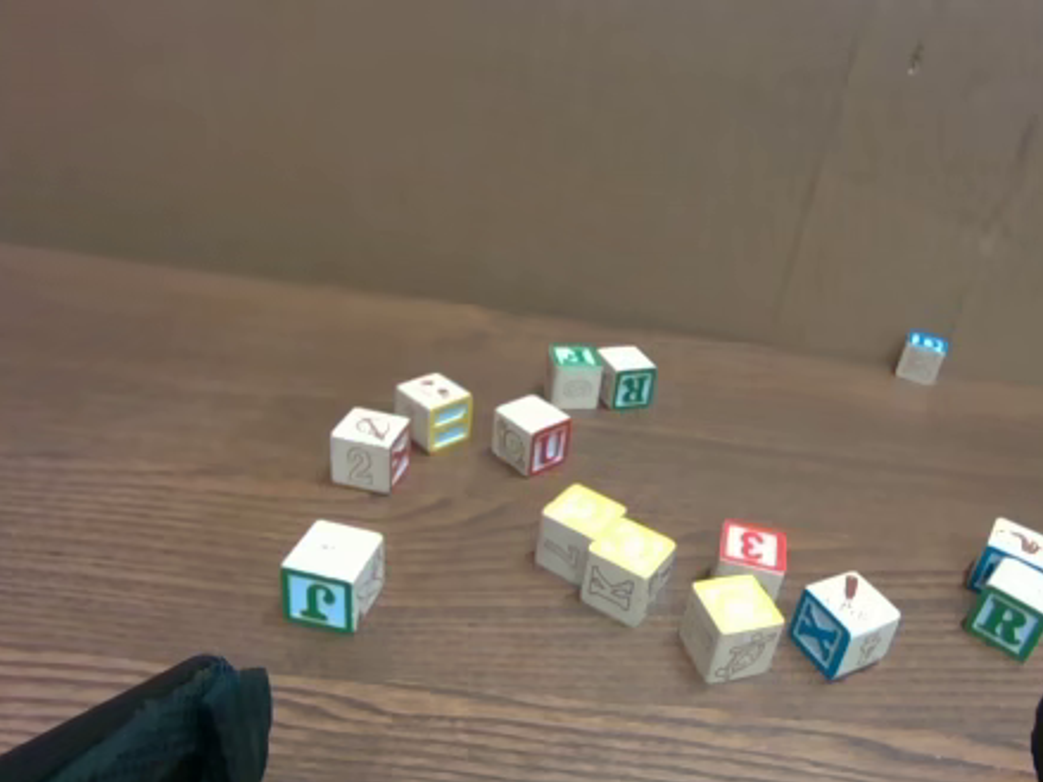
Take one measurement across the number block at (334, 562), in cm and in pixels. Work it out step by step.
Actual size ≈ 4.0 cm
Edge pixels: (320, 626), (343, 526)
Size in pixels = √((343 − 320)² + (626 − 526)²) = 103 px
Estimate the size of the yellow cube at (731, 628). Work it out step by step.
Actual size ≈ 4.1 cm
Edge pixels: (731, 576), (731, 678)
Size in pixels = 678 − 576 = 102 px
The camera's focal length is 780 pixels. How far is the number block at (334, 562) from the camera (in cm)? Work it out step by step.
Distance from the camera = focal length × actual size / size in pixels = 780 × 4.0 / 103 = 30.3 cm
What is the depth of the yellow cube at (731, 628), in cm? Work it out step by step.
Distance from the camera = focal length × actual size / size in pixels = 780 × 4.1 / 102 = 31.4 cm
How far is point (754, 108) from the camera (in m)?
0.55
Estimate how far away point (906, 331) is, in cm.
63.4
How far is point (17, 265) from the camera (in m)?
0.55
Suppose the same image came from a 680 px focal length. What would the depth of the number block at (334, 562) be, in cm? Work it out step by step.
Distance from the camera = focal length × actual size / size in pixels = 680 × 4.0 / 103 = 26.4 cm
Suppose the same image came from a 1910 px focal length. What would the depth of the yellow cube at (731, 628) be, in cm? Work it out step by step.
Distance from the camera = focal length × actual size / size in pixels = 1910 × 4.1 / 102 = 76.8 cm
